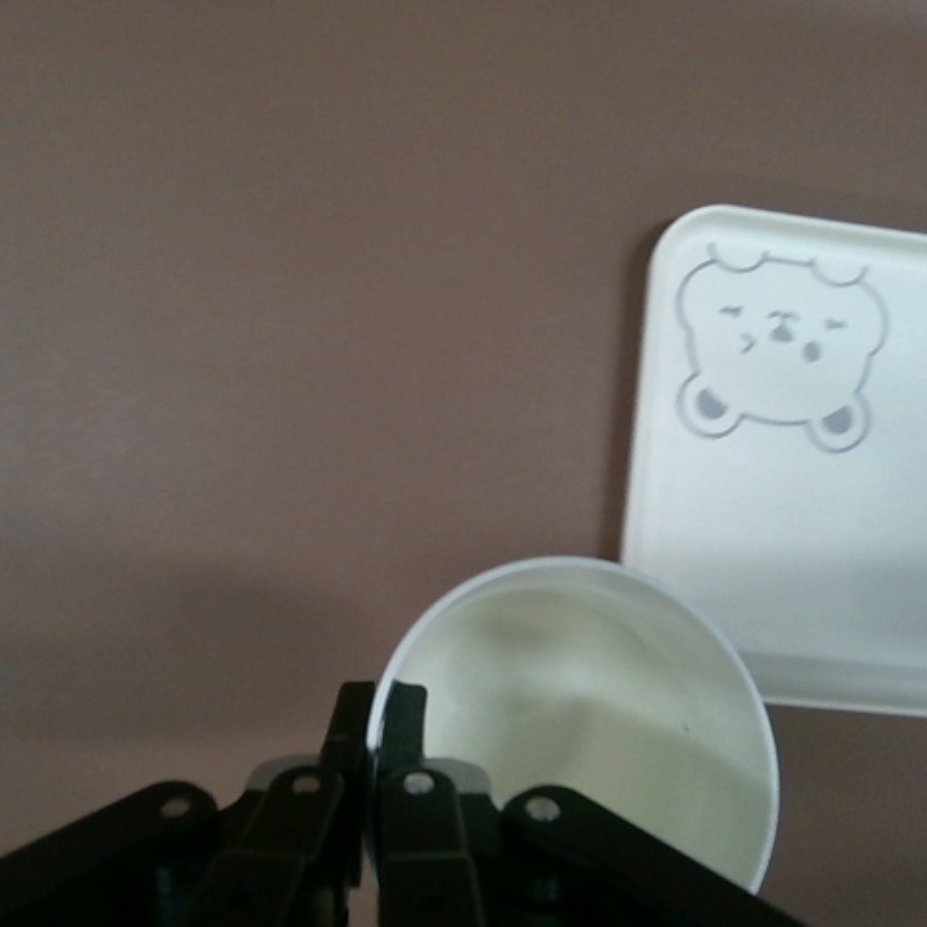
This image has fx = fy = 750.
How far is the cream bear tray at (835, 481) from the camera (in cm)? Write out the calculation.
Actual span ≈ 22.1 cm
Opposite edges: (824, 704), (864, 229)
Span in the image = √((864 - 824)² + (704 - 229)²) = 477 px
Depth = focal length × actual span / span in the image = 750 × 22.1 / 477 = 34.7 cm
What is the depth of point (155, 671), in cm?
32.4
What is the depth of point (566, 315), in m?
0.343
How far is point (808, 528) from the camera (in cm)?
34.6
